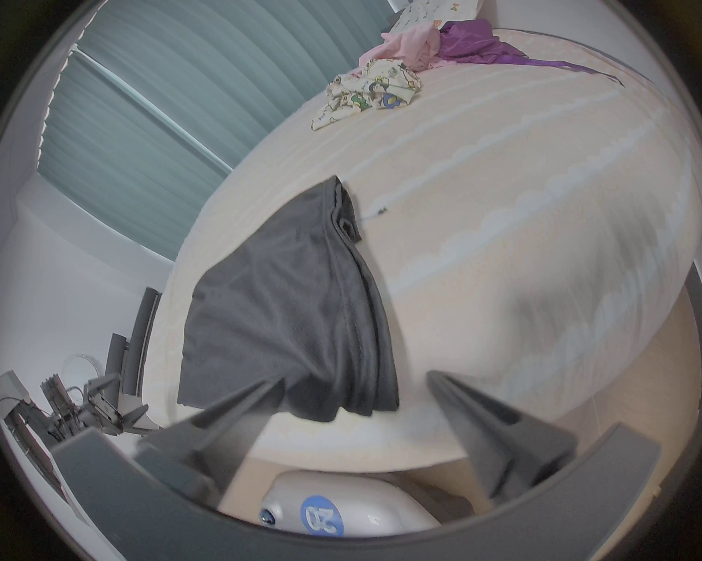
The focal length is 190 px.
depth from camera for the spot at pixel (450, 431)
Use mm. 73 mm.
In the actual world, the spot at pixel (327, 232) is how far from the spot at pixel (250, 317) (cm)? 10.5 cm.
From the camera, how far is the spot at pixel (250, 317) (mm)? 161 mm.
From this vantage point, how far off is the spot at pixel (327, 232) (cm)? 13.9 cm.
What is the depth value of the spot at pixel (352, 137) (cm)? 24.4 cm.
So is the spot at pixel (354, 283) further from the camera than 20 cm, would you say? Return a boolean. False
